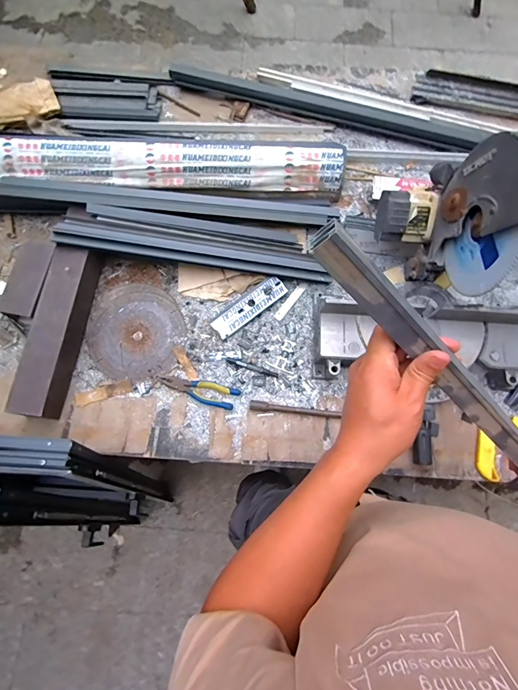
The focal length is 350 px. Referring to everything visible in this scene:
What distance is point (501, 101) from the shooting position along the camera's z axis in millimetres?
1001

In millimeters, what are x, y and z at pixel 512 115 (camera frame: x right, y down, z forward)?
(727, -657, 1005)

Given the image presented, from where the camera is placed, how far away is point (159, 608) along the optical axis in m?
1.269

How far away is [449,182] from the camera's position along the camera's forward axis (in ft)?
2.234

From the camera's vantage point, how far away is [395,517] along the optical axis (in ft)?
1.335

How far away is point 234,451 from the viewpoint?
79.6 centimetres

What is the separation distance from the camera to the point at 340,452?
34.4cm

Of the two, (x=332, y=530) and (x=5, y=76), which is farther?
(x=5, y=76)

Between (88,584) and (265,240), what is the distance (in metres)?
1.385

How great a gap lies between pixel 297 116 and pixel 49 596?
1.813 metres

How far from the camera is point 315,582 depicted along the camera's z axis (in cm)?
32.4

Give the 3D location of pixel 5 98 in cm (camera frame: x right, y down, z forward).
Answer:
(-73.3, -71.3, 101.6)

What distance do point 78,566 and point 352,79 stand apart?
6.218 feet

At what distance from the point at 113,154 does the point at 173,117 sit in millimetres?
273

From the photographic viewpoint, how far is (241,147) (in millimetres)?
878

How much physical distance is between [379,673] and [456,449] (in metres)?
0.720

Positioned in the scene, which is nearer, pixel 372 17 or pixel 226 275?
pixel 226 275

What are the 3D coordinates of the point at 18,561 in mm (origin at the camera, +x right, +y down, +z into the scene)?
(-900, 808, 1312)

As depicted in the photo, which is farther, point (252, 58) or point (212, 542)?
point (252, 58)

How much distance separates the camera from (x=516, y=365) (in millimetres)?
782

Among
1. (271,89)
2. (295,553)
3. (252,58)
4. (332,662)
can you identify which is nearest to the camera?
(332,662)

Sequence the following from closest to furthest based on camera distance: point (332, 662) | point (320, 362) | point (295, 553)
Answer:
point (332, 662) < point (295, 553) < point (320, 362)

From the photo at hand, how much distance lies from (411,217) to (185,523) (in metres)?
1.287
